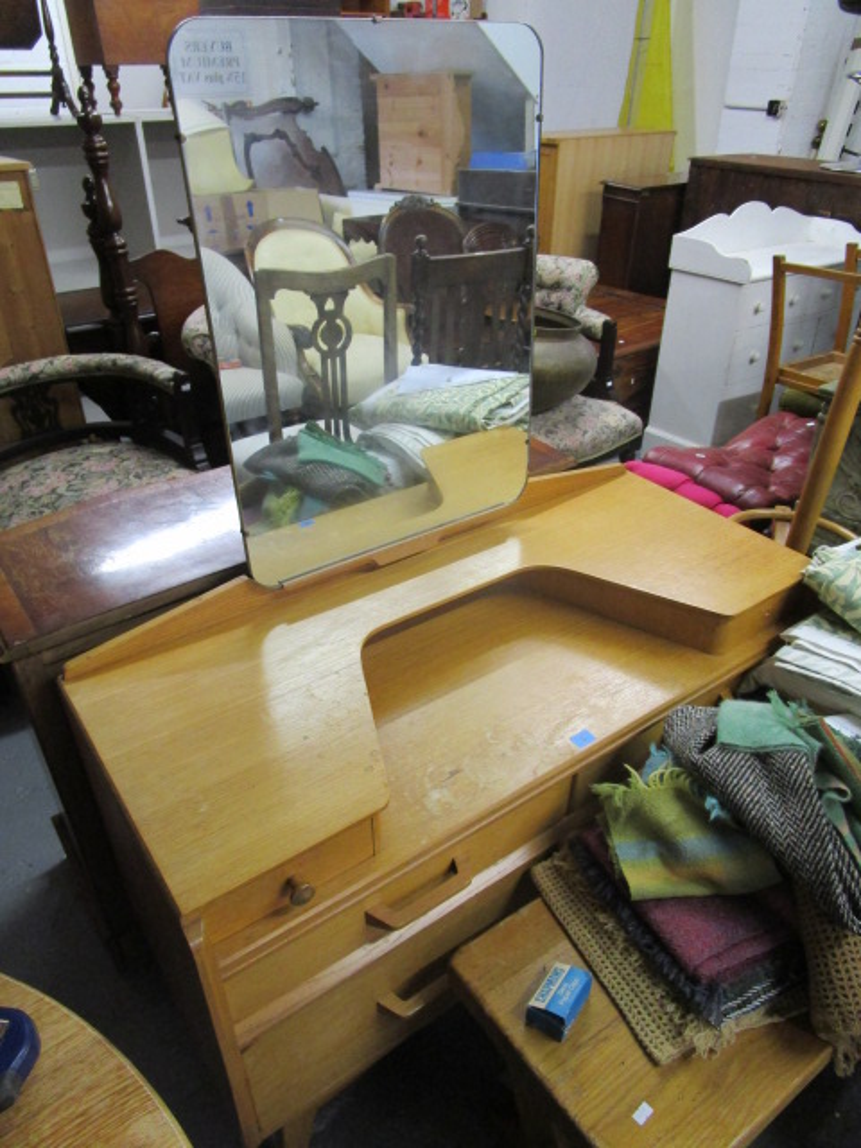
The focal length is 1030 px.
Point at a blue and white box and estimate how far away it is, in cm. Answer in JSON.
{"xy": [558, 1000], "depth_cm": 129.9}
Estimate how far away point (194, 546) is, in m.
1.525
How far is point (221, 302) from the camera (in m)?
1.251
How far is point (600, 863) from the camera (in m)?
1.425
